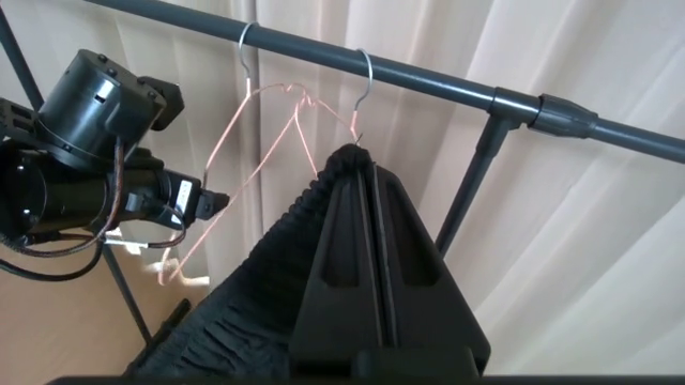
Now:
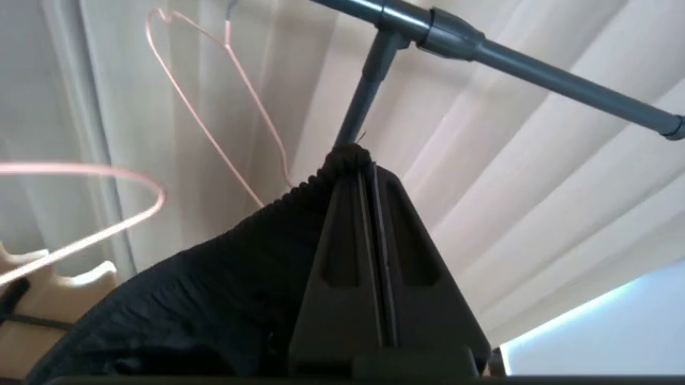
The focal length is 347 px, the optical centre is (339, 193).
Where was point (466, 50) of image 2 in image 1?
[578, 129]
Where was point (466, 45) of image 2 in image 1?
[577, 125]
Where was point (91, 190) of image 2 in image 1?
[243, 234]
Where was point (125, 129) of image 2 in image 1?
[275, 187]
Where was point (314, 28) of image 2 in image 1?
[437, 105]
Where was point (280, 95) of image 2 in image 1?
[404, 162]
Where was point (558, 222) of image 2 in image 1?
out of view
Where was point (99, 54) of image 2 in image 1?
[265, 129]
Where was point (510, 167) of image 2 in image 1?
[666, 244]
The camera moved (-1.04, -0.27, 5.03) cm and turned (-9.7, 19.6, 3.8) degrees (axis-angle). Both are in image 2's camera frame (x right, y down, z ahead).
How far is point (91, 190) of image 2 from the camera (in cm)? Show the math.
In image 1: (243, 234)
Lens distortion: small
With the camera's turn undone = (243, 234) rotated by (9.7, -19.6, -3.8) degrees = (98, 188)
Parallax in x = 98 - 91 = 7 px, too small to triangulate
Depth by eye ≈ 83.6 cm
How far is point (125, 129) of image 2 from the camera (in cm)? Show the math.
In image 1: (275, 187)
Lens distortion: small
With the camera's turn undone = (275, 187) rotated by (9.7, -19.6, -3.8) degrees = (133, 131)
Parallax in x = 133 - 125 = 8 px, too small to triangulate
Depth by eye ≈ 68.7 cm
